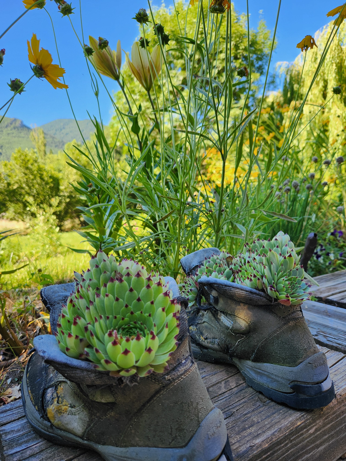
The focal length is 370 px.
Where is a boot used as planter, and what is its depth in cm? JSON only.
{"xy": [257, 321], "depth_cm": 48.1}
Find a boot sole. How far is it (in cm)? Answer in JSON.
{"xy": [279, 380], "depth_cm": 46.7}
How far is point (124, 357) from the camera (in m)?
0.31
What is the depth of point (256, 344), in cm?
48.9
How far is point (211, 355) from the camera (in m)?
0.56
